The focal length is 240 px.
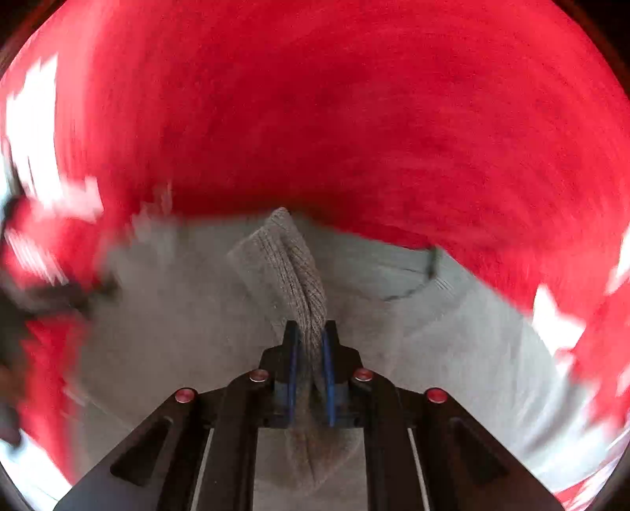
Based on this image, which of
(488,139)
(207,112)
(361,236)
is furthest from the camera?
(361,236)

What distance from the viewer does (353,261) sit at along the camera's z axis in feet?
0.654

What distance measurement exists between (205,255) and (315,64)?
0.567ft

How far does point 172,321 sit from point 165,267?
60 mm

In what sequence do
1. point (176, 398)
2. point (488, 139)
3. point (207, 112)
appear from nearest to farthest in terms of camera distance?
point (176, 398)
point (488, 139)
point (207, 112)

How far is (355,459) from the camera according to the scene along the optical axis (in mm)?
111

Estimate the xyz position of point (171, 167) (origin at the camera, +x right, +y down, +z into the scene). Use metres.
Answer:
(-0.139, -0.088, 0.197)

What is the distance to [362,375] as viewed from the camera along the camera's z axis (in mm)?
81

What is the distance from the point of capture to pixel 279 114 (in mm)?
133

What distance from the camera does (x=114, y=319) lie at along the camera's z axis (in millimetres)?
148

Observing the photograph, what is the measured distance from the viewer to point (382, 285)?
18.8 centimetres

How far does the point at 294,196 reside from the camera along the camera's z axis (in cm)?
19.8

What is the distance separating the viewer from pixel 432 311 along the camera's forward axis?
0.568 feet

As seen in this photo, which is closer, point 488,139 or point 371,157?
point 488,139

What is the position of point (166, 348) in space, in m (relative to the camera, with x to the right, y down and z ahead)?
(-0.105, 0.065, 0.139)

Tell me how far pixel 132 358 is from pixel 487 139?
0.276 meters

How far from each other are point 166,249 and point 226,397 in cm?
18.5

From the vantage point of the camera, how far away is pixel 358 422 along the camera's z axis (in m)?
0.070

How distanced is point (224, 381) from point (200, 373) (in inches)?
0.69

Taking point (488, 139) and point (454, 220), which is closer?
point (488, 139)

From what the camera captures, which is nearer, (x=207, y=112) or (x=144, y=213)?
(x=207, y=112)

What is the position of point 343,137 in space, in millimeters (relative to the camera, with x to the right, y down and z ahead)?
(17, -72, 136)

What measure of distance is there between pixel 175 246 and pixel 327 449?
21.1 cm
